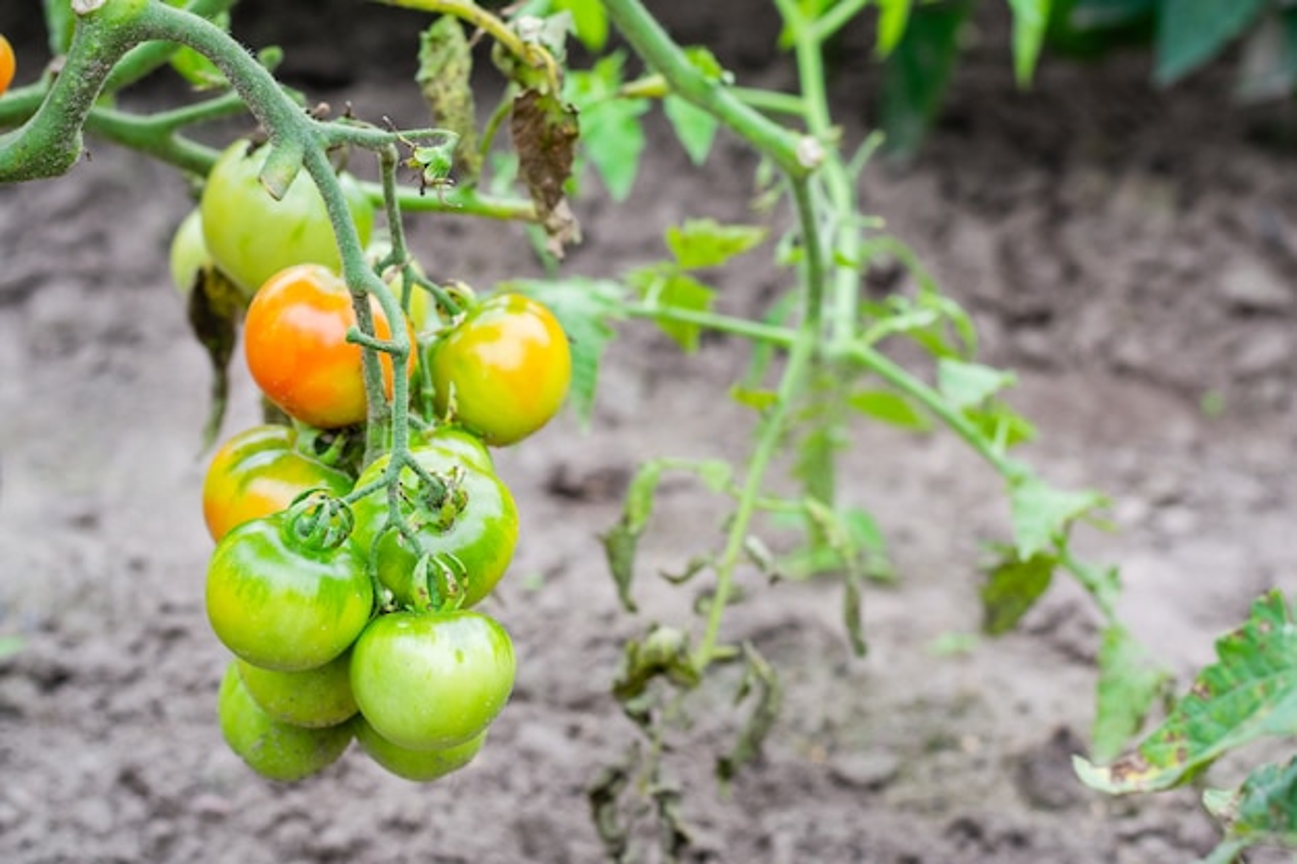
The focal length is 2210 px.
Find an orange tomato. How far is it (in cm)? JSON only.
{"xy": [311, 347], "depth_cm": 75.6}
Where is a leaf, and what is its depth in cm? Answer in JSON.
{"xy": [548, 160], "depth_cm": 87.0}
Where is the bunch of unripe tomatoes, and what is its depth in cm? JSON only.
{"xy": [353, 521], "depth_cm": 72.8}
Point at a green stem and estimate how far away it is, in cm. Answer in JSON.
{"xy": [769, 423], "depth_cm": 106.4}
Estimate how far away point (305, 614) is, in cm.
71.0
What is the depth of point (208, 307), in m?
0.92
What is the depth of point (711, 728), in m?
1.18
